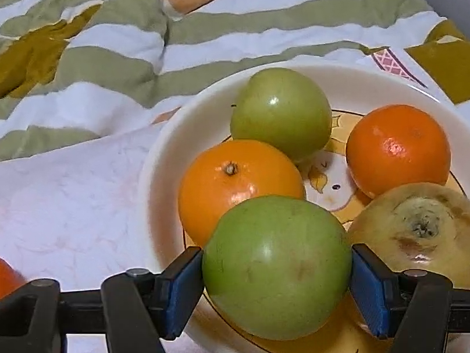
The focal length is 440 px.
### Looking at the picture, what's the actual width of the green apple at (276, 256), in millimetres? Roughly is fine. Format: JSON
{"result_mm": 46}

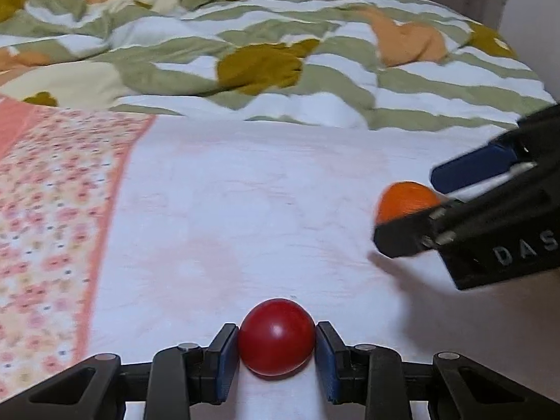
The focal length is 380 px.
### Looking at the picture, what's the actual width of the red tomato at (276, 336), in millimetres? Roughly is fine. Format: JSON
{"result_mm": 32}

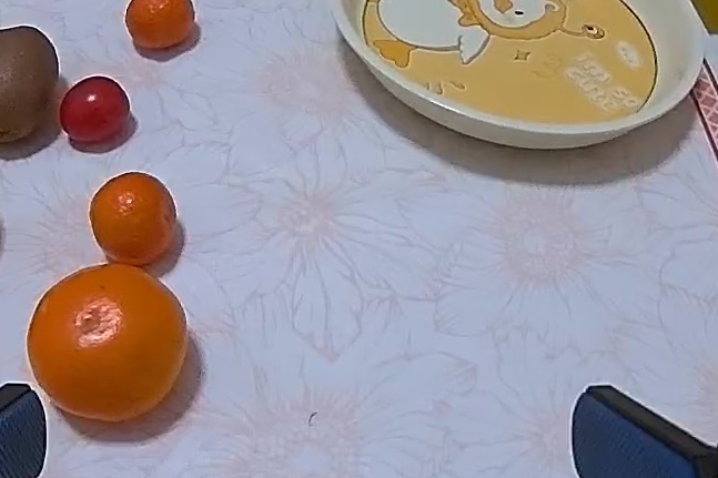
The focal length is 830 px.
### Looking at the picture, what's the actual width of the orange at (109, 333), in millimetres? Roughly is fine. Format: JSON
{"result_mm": 58}

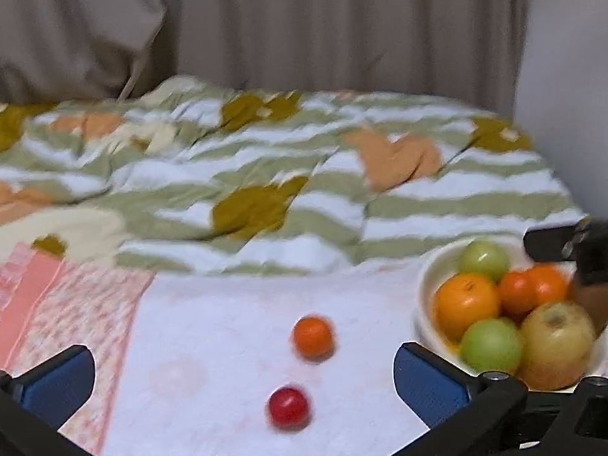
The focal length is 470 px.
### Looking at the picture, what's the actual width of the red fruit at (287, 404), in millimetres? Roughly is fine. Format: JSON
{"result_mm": 31}

